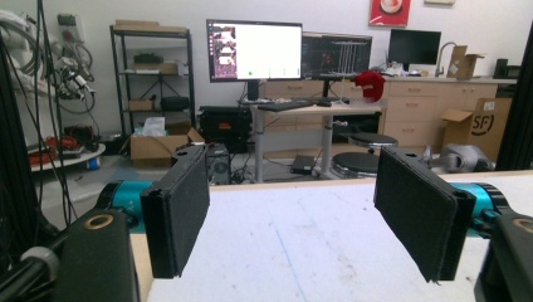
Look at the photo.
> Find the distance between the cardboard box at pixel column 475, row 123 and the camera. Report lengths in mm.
2631 millimetres
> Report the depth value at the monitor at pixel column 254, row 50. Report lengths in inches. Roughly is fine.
68 inches
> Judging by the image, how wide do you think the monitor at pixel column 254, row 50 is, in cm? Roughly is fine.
35 centimetres
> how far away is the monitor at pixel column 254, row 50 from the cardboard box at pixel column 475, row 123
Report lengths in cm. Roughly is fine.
233 centimetres
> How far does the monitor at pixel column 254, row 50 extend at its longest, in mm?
607 millimetres
